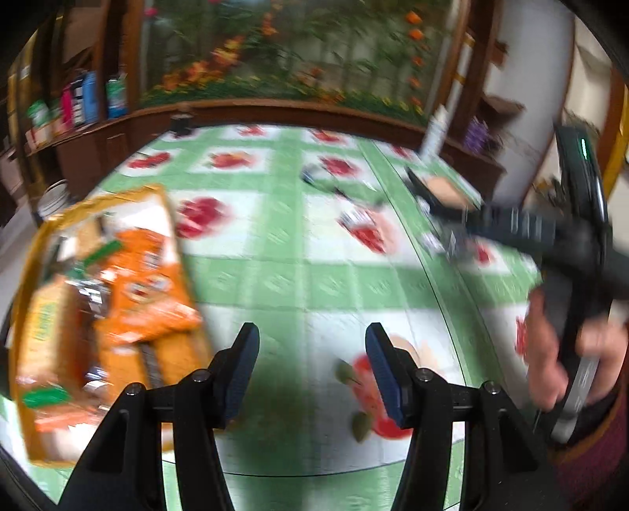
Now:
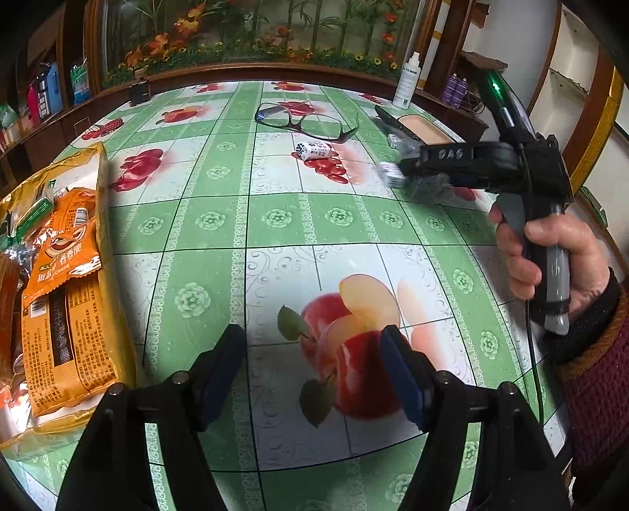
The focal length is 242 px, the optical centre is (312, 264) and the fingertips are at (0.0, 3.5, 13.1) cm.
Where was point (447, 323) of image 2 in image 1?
[457, 376]
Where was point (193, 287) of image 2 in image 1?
[270, 340]
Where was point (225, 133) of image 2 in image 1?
[276, 192]
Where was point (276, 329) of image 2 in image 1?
[332, 375]
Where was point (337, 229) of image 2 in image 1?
[377, 298]
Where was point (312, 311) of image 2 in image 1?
[359, 363]
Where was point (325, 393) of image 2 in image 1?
[366, 421]
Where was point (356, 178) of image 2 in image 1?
[391, 249]
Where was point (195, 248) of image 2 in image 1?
[268, 308]
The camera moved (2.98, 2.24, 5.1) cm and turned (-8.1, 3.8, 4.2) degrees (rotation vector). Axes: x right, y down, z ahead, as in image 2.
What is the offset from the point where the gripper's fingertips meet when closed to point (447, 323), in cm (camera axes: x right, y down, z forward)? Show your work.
In image 1: (457, 376)
Lens distortion: too large to triangulate
Depth ≈ 14.8 cm
Right of the camera ≈ 9.6 cm
Down from the camera ≈ 4.2 cm
Offset = (right, down, depth) - fingertips = (9.6, 4.2, 14.8) - (0.0, 3.5, 13.1) = (9.6, 0.7, 1.7) cm
Would the fingertips close on that exact spot? no
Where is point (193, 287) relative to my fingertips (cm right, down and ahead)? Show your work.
In image 1: (270, 340)
Lens distortion: too large to triangulate
Depth ≈ 13.7 cm
Right of the camera ≈ -7.4 cm
Down from the camera ≈ 1.4 cm
Offset = (right, down, depth) - fingertips = (-7.4, 1.4, 13.7) - (0.0, 3.5, 13.1) = (-7.4, -2.1, 0.6) cm
Would the fingertips close on that exact spot? no
